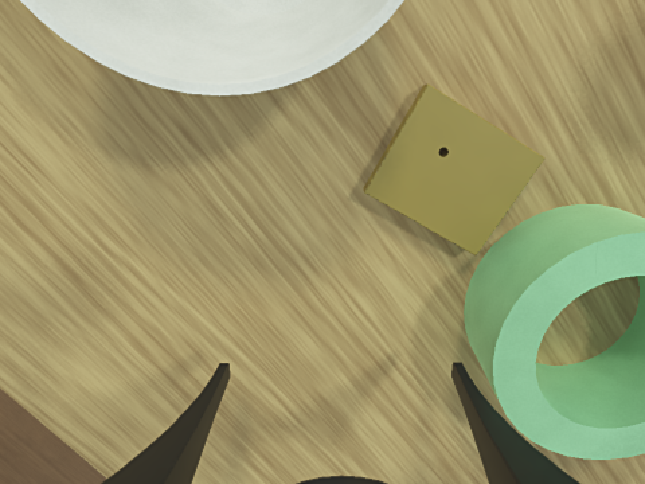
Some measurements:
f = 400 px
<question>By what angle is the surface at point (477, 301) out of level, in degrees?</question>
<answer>90</answer>
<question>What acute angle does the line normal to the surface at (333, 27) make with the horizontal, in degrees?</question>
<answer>25</answer>
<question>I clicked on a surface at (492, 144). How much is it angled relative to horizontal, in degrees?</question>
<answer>0</answer>
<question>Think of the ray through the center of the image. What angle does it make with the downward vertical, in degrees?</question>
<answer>18</answer>
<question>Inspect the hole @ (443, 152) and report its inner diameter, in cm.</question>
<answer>0.4</answer>
